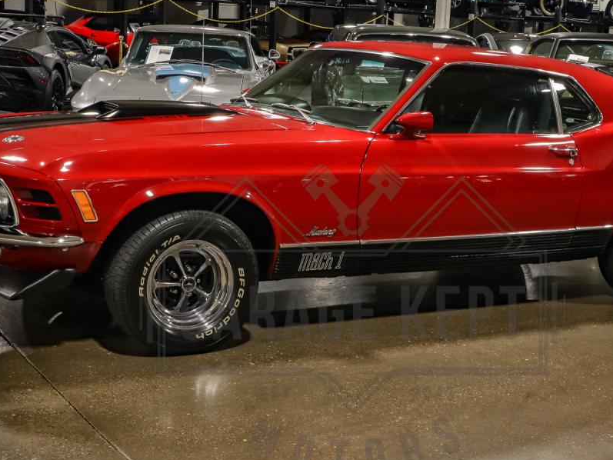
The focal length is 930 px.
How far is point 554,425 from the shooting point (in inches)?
145

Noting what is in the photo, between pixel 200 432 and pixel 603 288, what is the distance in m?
3.17

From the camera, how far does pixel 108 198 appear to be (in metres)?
3.92

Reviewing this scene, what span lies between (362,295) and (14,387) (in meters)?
2.14

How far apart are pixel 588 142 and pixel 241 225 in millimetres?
1971

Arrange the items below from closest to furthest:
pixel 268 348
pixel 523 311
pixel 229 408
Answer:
pixel 229 408, pixel 268 348, pixel 523 311

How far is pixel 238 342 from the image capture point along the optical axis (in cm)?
447

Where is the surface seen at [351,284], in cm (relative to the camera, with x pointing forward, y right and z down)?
(558, 27, 33)

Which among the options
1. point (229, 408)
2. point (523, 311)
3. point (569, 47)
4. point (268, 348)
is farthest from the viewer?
point (569, 47)

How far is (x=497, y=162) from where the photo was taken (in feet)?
15.4

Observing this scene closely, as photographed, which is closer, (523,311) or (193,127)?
(193,127)

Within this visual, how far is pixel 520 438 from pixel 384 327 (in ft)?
4.48

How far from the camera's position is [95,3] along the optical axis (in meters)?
25.9

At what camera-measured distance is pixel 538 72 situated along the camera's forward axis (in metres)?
4.96

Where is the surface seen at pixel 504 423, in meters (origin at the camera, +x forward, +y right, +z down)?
(3.68, 0.80, 0.78)

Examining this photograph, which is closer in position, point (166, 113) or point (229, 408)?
point (229, 408)

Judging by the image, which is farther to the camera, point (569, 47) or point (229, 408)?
point (569, 47)

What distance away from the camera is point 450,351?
4.48 meters

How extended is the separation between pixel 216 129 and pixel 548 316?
215 centimetres

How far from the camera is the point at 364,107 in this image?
4.72m

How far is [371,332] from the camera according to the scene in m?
4.72

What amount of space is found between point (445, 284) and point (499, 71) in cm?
140

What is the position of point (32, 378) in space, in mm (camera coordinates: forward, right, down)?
(3935, -1142, 621)
